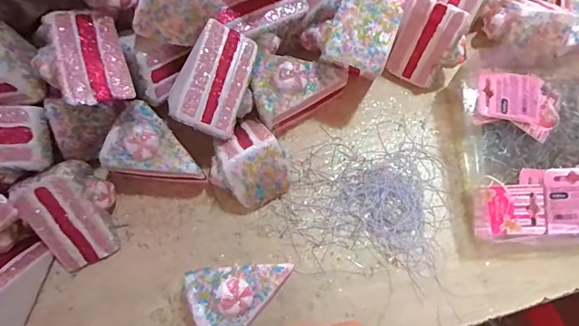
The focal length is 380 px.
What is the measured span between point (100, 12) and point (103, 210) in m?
0.167

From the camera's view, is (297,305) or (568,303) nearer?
(297,305)

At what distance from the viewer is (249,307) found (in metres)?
0.291

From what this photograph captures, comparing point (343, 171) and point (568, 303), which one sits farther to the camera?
point (568, 303)

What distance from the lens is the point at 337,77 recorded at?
0.351m

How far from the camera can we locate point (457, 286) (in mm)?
341

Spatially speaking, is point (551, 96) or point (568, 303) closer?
point (551, 96)

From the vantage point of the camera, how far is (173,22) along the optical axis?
317 mm

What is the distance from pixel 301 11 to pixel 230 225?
0.208 m

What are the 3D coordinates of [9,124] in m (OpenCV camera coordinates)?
(-0.218, -0.030, 0.306)

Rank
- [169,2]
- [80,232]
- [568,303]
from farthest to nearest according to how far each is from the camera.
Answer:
[568,303], [80,232], [169,2]

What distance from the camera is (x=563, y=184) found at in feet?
1.116

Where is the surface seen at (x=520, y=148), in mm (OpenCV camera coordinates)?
(221, -13, 364)

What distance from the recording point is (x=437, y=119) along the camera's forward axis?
38.6 cm

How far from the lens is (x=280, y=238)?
35.7cm

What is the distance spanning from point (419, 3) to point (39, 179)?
1.132 feet

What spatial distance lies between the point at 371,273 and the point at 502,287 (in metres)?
0.120

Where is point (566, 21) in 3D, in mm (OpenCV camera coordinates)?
(252, -128, 351)

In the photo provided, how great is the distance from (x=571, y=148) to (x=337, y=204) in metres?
0.229

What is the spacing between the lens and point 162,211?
14.47 inches

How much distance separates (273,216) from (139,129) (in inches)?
5.50

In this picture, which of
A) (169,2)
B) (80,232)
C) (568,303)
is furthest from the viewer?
(568,303)

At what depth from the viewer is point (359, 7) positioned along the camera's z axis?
32.3 centimetres
